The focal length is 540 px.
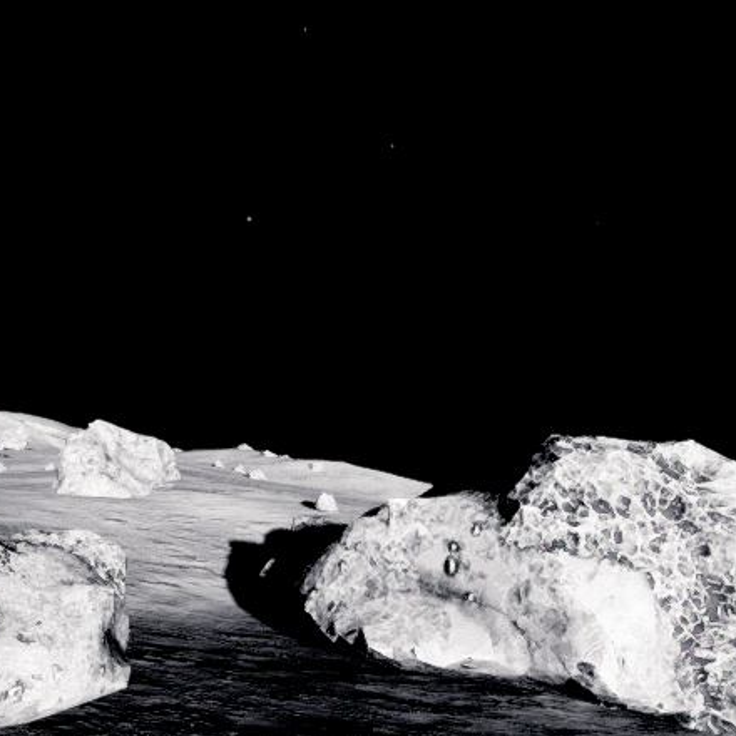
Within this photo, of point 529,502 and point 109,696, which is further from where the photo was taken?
point 529,502

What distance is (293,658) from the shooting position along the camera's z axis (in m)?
15.7

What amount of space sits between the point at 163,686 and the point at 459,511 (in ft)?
31.8

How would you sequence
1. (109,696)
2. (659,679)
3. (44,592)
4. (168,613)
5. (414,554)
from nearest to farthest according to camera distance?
(44,592), (109,696), (659,679), (414,554), (168,613)

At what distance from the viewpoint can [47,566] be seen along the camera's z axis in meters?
9.44

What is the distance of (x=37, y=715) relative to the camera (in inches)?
293

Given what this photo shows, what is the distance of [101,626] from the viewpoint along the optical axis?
347 inches

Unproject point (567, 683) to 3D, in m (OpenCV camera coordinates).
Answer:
(4.86, 7.86, 13.11)

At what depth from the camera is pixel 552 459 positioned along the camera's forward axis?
618 inches

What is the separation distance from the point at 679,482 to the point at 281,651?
1267 centimetres

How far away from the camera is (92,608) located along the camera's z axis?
882 cm

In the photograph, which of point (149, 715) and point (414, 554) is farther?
point (414, 554)

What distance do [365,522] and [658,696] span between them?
913 centimetres

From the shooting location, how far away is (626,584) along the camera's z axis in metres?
13.4

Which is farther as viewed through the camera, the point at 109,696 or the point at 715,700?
the point at 715,700

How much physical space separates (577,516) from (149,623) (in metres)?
15.0

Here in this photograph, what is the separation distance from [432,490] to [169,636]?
11.8 m

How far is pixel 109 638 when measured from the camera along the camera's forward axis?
9726 millimetres

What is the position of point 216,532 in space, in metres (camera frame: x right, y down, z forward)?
(-12.11, 13.36, 40.77)

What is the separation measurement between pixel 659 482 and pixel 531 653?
219 inches

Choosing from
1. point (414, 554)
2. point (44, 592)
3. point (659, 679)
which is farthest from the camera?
point (414, 554)

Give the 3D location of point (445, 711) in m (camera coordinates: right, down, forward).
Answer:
(1.80, 8.20, 12.29)

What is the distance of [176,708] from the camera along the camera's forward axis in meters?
9.48
